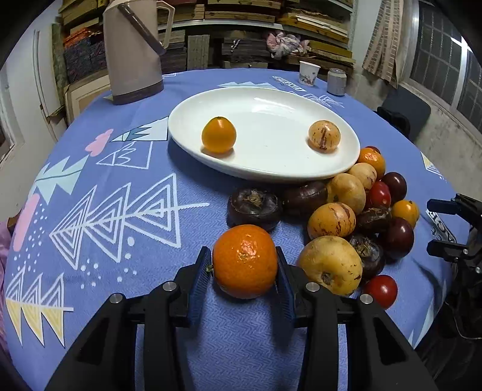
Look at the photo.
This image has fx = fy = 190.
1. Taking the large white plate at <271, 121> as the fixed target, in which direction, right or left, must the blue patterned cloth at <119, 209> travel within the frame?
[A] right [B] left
A
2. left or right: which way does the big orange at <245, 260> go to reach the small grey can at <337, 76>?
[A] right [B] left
A
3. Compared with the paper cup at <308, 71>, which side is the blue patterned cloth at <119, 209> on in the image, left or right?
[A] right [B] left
B
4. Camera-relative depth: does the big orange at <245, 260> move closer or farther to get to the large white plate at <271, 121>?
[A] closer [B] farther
B
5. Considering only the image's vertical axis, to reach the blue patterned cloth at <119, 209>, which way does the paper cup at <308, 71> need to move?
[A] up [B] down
B
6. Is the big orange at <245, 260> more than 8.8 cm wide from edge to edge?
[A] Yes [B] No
B
